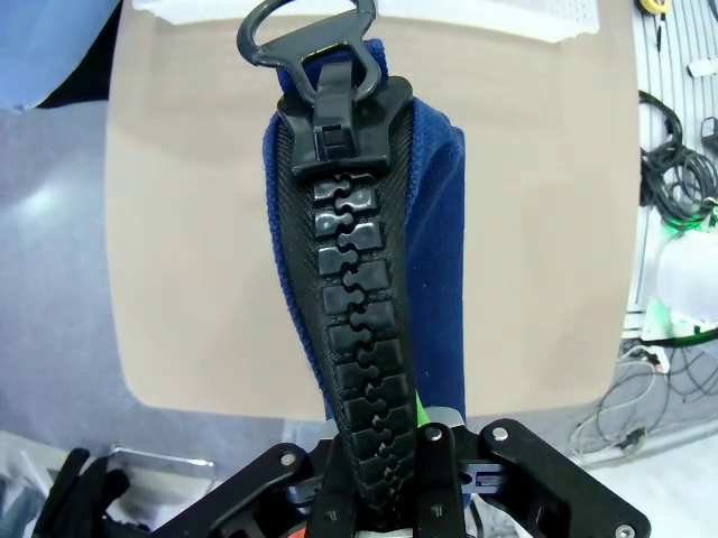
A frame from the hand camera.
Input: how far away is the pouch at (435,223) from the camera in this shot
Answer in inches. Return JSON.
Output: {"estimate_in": 5.0}
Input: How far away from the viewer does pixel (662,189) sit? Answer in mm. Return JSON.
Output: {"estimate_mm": 508}
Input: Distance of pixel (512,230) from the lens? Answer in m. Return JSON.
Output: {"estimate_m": 0.397}
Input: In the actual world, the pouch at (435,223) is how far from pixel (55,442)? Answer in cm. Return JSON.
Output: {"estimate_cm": 214.0}
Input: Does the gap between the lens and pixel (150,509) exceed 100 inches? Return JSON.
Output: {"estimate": false}
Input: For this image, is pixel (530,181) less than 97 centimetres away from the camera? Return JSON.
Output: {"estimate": true}
